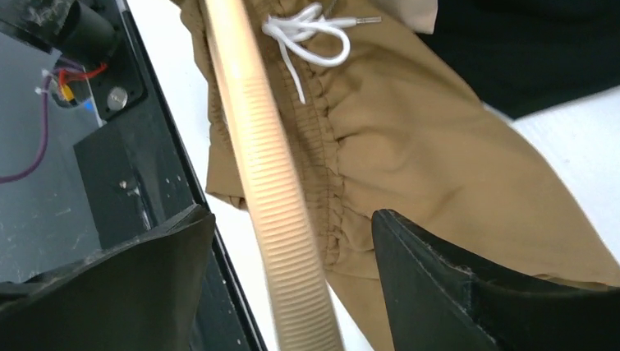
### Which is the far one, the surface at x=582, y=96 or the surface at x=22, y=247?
The surface at x=22, y=247

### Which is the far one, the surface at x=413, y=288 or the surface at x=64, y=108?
The surface at x=64, y=108

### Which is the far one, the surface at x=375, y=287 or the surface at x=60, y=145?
The surface at x=60, y=145

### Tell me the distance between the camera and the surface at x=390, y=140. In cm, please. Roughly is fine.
About 28 cm

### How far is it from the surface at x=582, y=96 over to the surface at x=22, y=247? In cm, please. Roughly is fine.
About 63 cm

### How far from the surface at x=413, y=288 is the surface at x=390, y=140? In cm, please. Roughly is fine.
About 19 cm

